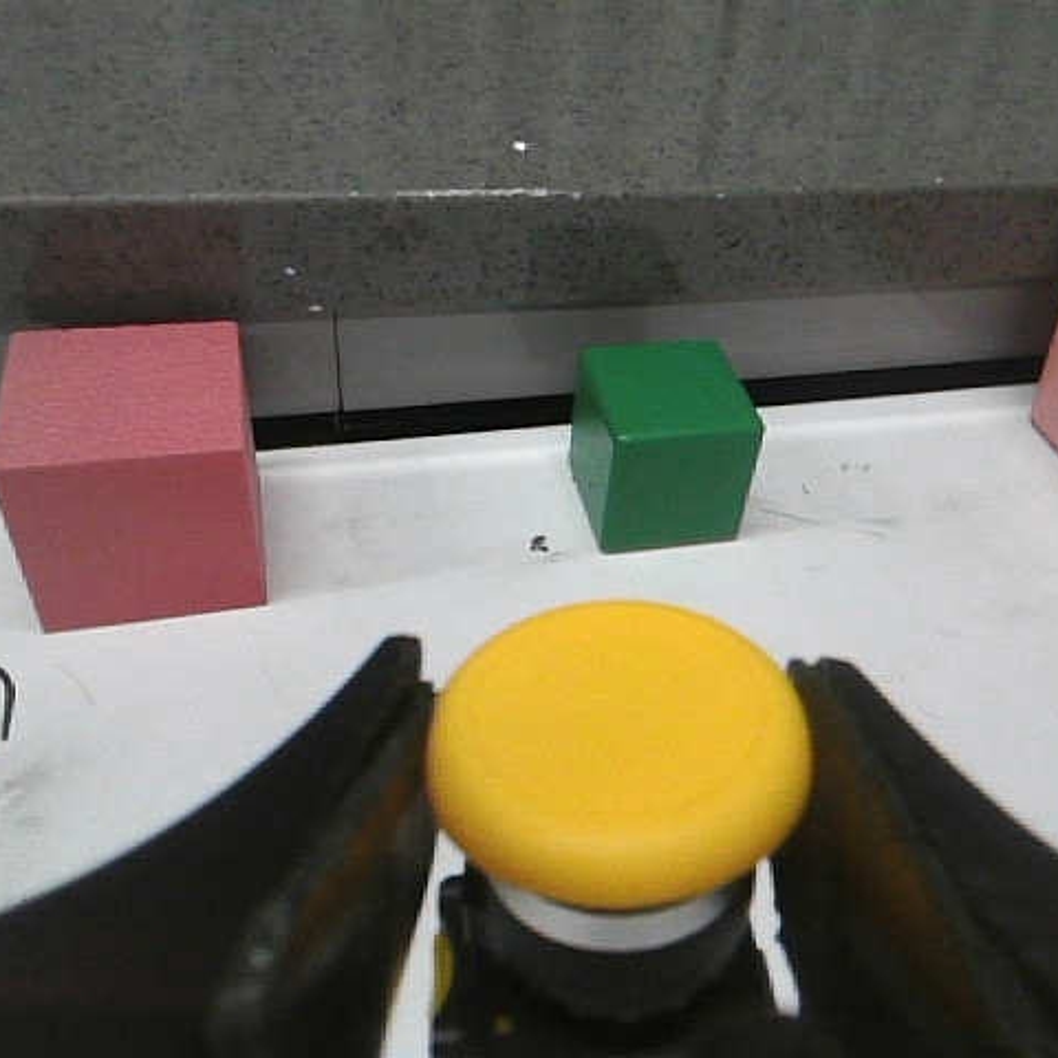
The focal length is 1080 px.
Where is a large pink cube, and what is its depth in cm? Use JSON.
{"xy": [120, 468], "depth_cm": 27.2}
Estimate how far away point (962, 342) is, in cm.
43.6
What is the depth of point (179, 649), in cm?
30.2
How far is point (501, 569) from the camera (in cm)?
34.0
